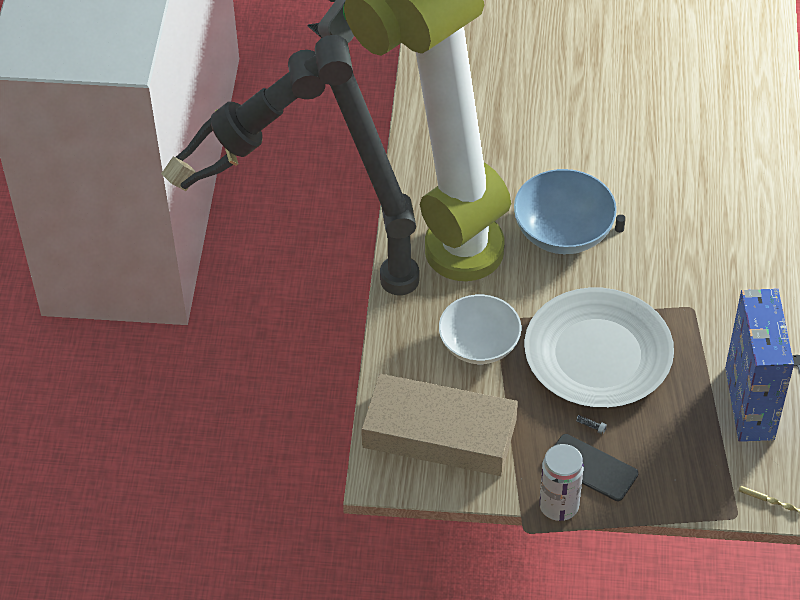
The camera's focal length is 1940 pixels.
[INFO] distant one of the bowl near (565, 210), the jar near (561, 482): The bowl
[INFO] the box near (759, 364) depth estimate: 3.02 meters
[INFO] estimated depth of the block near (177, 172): 3.08 meters
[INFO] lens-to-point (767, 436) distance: 3.18 meters
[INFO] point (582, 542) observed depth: 3.80 meters
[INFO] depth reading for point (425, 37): 3.01 meters
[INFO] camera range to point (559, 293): 3.38 meters
